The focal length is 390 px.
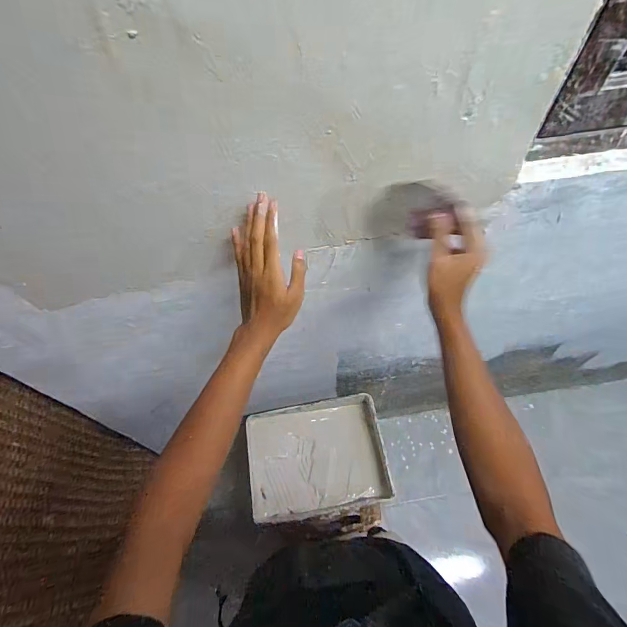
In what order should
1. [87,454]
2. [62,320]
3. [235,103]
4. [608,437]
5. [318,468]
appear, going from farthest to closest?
[608,437], [87,454], [318,468], [62,320], [235,103]

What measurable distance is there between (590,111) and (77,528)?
140.9 centimetres

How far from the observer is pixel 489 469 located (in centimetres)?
44.5

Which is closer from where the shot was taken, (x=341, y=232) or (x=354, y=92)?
(x=354, y=92)

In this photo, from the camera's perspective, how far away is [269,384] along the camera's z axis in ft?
3.54

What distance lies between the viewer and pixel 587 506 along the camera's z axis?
56.18 inches

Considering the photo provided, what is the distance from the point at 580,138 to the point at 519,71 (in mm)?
197

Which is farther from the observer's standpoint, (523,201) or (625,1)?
(523,201)

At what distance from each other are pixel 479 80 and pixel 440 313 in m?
0.26

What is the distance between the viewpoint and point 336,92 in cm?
39.1

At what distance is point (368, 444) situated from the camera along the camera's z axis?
1.03 m

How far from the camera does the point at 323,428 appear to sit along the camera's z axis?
1.05 meters

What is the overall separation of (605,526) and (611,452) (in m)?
0.43

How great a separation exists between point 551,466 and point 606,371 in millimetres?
442

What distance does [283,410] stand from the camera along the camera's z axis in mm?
1084

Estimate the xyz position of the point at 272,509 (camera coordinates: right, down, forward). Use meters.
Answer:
(-0.103, 0.492, 0.957)

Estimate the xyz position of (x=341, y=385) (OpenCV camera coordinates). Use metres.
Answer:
(0.079, 0.206, 1.101)

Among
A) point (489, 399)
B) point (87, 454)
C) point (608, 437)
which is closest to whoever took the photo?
point (489, 399)

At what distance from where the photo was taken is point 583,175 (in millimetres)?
535

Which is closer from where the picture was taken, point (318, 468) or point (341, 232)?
point (341, 232)

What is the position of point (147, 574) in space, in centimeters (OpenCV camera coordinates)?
(-15.8, 24.9, 36.0)

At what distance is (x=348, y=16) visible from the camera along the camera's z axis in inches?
13.32

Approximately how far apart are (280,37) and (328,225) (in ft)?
0.80
